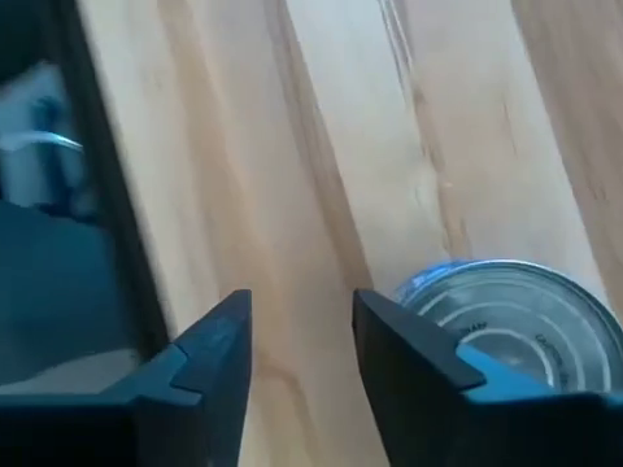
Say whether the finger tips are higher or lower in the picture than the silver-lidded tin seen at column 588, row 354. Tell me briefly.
The finger tips are higher in the picture.
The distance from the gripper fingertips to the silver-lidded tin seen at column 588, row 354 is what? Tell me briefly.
104 mm in a straight line.
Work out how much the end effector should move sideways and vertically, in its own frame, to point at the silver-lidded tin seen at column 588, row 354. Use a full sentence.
Move the gripper 96 mm to the right and 32 mm down.
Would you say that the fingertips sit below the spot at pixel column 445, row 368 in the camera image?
No.
